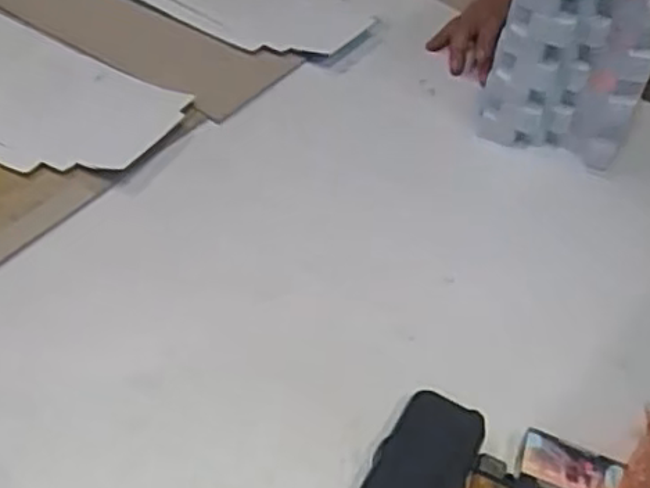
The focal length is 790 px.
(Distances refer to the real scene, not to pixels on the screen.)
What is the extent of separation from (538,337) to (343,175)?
21.9cm

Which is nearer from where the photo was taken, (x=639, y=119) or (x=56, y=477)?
(x=56, y=477)

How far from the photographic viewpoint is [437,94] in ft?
2.659

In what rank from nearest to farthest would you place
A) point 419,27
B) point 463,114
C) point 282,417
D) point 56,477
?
1. point 56,477
2. point 282,417
3. point 463,114
4. point 419,27

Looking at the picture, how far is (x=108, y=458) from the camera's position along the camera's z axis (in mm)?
469

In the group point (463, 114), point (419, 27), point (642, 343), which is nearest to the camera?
point (642, 343)

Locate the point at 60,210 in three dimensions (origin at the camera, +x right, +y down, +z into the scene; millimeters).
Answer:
(-204, -26, 589)

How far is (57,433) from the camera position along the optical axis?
1.553 feet

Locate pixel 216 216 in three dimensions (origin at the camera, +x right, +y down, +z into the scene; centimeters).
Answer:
(-8.6, -2.2, 62.1)

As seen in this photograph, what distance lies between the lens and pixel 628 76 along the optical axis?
2.192ft

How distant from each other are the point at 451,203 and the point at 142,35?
14.70 inches

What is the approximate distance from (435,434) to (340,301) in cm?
12.4

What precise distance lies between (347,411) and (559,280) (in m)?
0.210

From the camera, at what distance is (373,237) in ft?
2.090

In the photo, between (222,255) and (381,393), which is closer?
(381,393)

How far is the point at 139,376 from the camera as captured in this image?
515mm

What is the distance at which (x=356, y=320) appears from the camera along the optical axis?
1.858ft

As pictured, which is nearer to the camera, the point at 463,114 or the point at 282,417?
the point at 282,417

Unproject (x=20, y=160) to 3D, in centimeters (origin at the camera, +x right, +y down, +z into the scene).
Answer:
(-24.8, -6.8, 61.8)

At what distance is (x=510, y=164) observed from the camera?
0.719 metres

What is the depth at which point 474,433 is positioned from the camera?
0.498 metres

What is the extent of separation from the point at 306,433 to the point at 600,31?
40.1cm

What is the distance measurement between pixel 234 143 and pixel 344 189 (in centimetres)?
10.5
